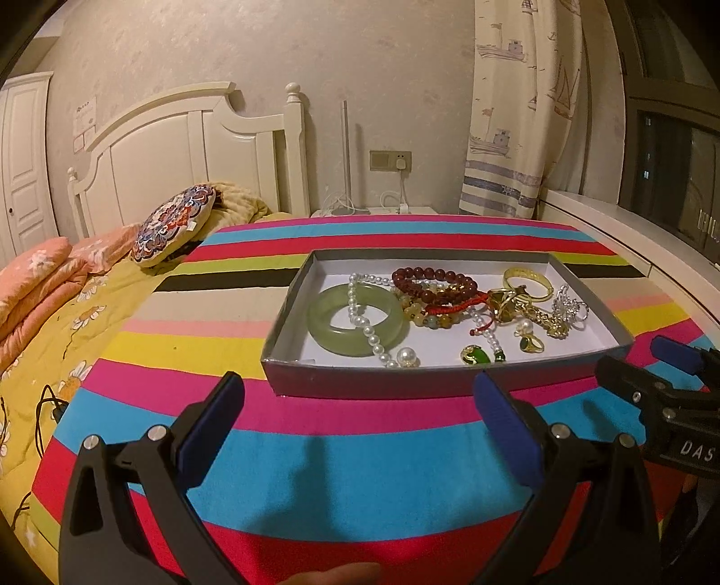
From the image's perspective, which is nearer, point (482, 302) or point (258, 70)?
point (482, 302)

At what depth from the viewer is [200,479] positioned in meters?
0.06

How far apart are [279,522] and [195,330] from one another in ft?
0.65

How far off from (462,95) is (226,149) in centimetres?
104.3

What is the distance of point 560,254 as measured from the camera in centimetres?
36.6

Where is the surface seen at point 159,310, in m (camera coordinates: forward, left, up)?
(0.268, 0.238, -0.016)

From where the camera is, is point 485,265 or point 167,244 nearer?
point 485,265

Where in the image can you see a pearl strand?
[367,324]

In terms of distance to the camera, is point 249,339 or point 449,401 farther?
point 249,339

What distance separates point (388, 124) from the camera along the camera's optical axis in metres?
0.99

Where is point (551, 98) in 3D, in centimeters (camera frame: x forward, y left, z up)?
(42.2, -47.1, 48.6)

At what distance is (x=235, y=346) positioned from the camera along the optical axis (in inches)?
8.57

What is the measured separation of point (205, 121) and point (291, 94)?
15.77 inches

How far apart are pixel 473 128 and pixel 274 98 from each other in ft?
2.63

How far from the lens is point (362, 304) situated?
259mm

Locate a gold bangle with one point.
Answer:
(529, 281)

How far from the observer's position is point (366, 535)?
0.317ft

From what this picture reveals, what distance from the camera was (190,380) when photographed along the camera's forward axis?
0.18m

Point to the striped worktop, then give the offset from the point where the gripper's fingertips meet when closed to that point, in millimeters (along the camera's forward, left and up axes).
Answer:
[342, 464], offset (3, 9, -58)

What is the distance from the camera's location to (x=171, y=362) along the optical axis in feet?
0.65
